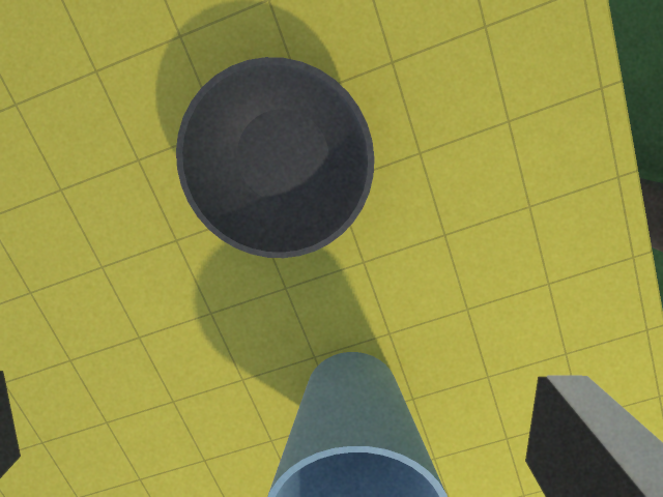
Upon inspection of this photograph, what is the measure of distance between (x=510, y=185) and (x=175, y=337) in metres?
0.209

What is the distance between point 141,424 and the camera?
0.969 ft

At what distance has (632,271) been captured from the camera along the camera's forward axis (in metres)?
0.260

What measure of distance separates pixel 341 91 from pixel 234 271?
119 mm

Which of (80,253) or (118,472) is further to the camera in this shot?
(118,472)

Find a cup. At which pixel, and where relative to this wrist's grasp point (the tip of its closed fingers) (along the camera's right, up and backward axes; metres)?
[354,421], offset (0.021, -0.044, -0.116)

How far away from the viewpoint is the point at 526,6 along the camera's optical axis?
0.729 ft

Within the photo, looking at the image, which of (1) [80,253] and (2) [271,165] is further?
(1) [80,253]

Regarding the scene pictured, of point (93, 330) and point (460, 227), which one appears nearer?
point (460, 227)

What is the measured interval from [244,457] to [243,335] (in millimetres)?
87

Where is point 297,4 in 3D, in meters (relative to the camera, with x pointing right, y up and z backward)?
(-0.016, 0.118, -0.224)

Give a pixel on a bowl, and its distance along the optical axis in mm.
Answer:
(275, 157), 241 mm

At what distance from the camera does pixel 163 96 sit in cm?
23.7

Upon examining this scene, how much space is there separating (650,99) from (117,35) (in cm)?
82.1

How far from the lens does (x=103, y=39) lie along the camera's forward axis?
0.230 meters

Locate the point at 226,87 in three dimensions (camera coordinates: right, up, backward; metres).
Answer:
(-0.048, 0.074, -0.213)

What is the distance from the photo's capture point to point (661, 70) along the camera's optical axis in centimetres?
70.1

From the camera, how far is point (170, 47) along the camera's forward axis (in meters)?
0.230

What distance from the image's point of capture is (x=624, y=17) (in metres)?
0.744
